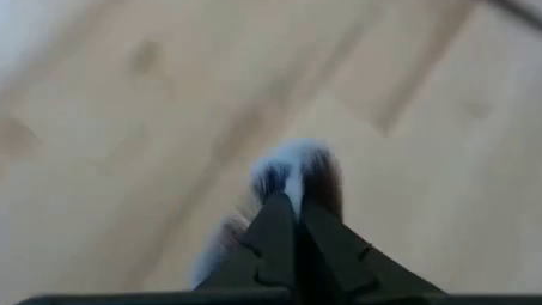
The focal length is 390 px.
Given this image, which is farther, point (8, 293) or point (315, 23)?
point (315, 23)

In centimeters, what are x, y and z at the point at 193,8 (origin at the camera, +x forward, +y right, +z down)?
(21.4, -4.4, -8.1)

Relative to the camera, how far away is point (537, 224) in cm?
19.8

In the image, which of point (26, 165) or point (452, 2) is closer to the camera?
point (26, 165)

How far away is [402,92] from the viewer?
0.693ft

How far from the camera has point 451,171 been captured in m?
0.202

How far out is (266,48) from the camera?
21.2 cm

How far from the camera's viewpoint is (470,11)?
22.8 centimetres

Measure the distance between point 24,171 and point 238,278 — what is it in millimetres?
168

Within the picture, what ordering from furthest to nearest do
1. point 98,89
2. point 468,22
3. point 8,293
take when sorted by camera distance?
point 468,22 → point 98,89 → point 8,293

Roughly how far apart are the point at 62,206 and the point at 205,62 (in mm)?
101

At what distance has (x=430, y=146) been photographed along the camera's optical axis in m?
0.204

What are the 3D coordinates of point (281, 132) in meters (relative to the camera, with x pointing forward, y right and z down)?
(0.200, 0.005, -0.011)

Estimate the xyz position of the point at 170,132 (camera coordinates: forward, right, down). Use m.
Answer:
(0.196, -0.051, -0.010)

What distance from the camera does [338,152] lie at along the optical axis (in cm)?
20.0

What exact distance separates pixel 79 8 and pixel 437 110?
8.02 inches

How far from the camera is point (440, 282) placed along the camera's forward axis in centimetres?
18.7

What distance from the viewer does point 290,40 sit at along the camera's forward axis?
214 millimetres

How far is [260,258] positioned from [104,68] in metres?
0.170

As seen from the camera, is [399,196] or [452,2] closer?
[399,196]

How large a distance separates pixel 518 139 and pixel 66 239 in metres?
0.236

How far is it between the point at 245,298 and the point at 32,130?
195 millimetres

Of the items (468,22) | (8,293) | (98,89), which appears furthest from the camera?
(468,22)
